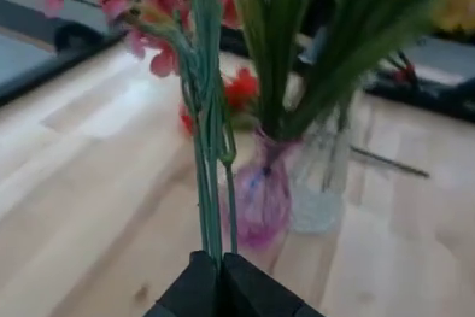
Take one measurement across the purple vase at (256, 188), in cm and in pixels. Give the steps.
Physical span ≈ 4.2 cm
Endpoints: (235, 188), (288, 190)
Apparent span = √((288 - 235)² + (190 - 188)²) = 53 px
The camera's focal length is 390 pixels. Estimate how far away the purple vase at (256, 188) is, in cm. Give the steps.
Distance from the camera = focal length · physical span / apparent span = 390 · 4.2 / 53 = 30.9 cm
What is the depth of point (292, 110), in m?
0.25
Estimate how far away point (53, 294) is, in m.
0.29
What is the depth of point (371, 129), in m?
0.52
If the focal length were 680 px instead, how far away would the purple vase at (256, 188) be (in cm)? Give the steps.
Distance from the camera = focal length · physical span / apparent span = 680 · 4.2 / 53 = 53.9 cm
